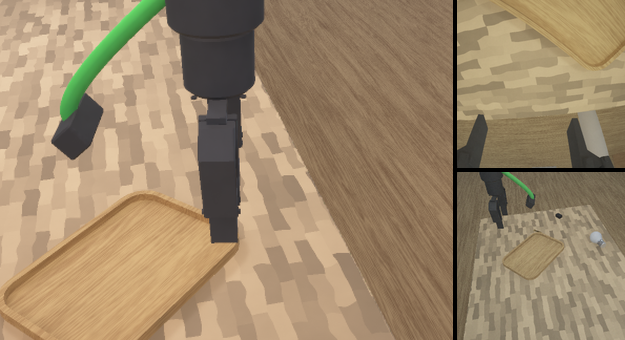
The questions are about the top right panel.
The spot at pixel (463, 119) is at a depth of 319 millimeters.
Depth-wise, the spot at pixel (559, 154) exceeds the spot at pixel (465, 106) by 1555 millimeters.
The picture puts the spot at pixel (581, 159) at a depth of 91 millimeters.
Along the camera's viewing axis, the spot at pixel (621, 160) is 1875 millimeters out.
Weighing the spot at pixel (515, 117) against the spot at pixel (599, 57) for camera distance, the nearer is the spot at pixel (599, 57).
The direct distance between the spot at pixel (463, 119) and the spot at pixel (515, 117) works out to 143 millimeters.
